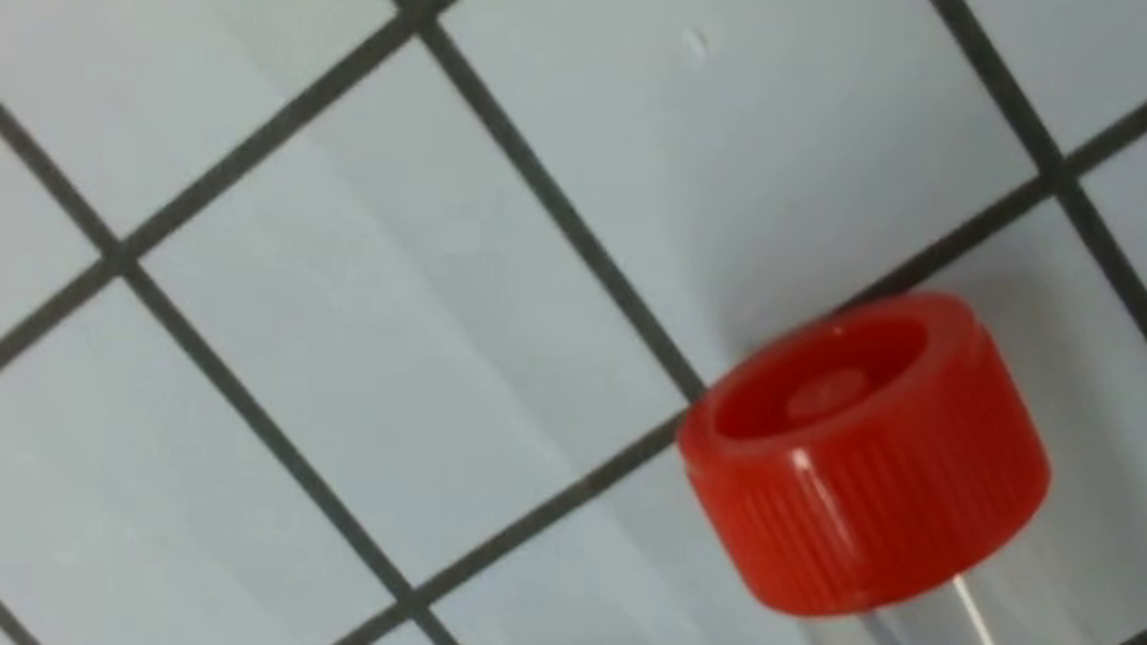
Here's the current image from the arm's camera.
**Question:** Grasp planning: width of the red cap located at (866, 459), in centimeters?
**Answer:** 2.8 cm

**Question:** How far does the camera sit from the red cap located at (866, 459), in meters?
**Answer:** 0.106 m

